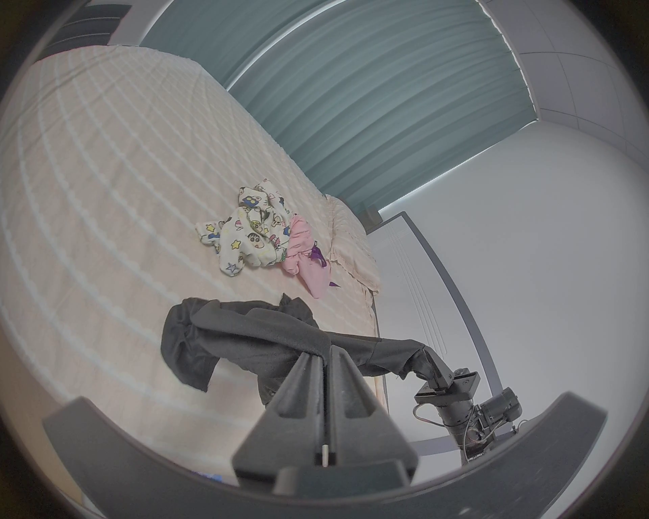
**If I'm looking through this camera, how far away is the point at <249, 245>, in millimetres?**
367 millimetres

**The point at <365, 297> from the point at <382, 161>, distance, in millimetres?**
1226 millimetres

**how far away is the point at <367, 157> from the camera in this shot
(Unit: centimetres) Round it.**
140 centimetres

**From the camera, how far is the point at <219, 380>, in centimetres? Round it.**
24 centimetres

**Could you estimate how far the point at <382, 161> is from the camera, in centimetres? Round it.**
141 centimetres

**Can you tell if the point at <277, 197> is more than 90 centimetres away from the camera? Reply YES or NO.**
NO

